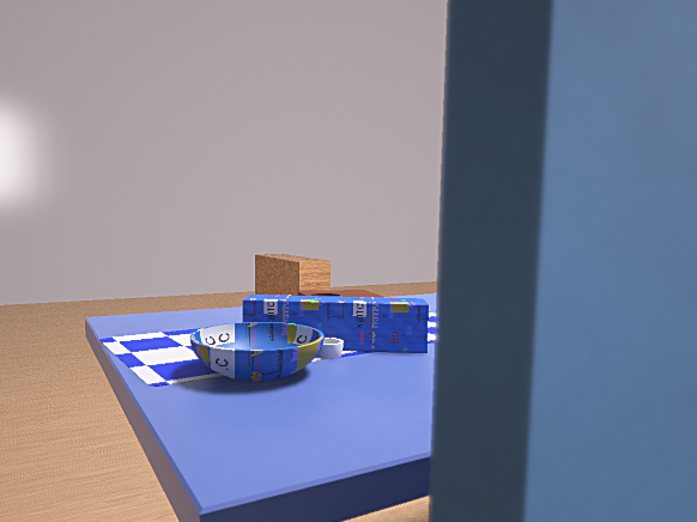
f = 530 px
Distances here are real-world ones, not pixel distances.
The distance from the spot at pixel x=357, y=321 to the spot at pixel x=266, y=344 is 10 cm.
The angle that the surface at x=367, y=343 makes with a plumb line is 0 deg.
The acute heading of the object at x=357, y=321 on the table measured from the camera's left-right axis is 0 deg.
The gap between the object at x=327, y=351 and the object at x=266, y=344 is 2 cm.
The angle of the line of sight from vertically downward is 86 deg.
